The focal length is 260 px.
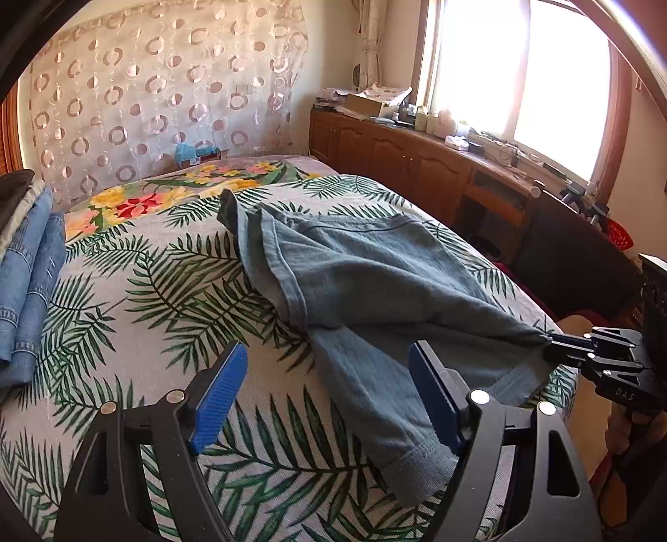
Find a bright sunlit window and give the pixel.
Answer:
(513, 71)

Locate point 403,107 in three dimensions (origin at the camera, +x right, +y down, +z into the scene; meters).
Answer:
(0.540, -1.244, 1.480)

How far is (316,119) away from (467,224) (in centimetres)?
145.3

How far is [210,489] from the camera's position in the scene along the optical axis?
99mm

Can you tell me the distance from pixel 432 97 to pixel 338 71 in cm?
85.3

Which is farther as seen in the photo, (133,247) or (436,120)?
(436,120)

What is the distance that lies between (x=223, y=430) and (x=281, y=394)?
45 millimetres

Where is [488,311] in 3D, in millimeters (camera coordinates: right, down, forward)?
(134, 24, 184)

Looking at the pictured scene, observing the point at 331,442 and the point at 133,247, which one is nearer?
the point at 331,442

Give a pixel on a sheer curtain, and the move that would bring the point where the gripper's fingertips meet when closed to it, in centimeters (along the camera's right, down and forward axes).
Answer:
(166, 96), offset (-111.0, -131.9, 104.8)

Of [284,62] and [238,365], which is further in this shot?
[284,62]

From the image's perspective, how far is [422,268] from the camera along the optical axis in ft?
0.828

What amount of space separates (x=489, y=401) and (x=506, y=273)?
73.2 centimetres

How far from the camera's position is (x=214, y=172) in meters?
1.077

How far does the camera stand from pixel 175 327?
7.03 inches

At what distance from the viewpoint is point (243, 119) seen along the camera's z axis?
160.0 cm

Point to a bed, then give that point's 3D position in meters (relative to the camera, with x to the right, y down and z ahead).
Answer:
[136,292], at (-0.181, 0.010, 0.197)

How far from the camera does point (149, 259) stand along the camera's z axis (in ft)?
0.758

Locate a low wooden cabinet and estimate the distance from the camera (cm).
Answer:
(400, 162), 136.2 cm

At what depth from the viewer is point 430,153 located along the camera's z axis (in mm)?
1179

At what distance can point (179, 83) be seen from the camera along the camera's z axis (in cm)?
116.4
